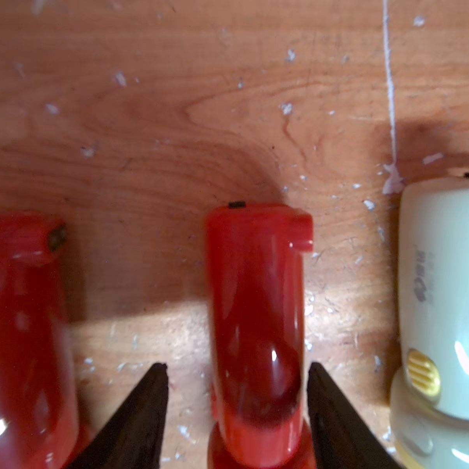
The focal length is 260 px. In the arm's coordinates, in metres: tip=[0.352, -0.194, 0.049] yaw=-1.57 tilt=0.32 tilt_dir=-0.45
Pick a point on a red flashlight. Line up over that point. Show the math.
Red flashlight: pixel (255, 309)
Going straight down, the gripper lands at: (235, 375)
Offset right in the image ≈ 0.005 m
Offset up in the image ≈ 0.027 m
Image right, in the arm's axes = (cos(yaw), sin(yaw)) = (cos(-1.57), sin(-1.57)) = (0.001, -1.000)
Image up, in the arm's axes = (-sin(yaw), cos(yaw)) = (1.000, 0.001)
Move = offset right × image right + offset up × image up = 0.005 × (0.001, -1.000) + 0.027 × (1.000, 0.001) = (0.027, -0.005) m
Target = tip + move = (0.352, -0.194) + (0.027, -0.005) = (0.379, -0.199) m
Length of the move = √(0.027² + (-0.005)²) = 0.027 m
Lined up before the move (within 0.02 m)? 0.027 ≥ 0.02, so no
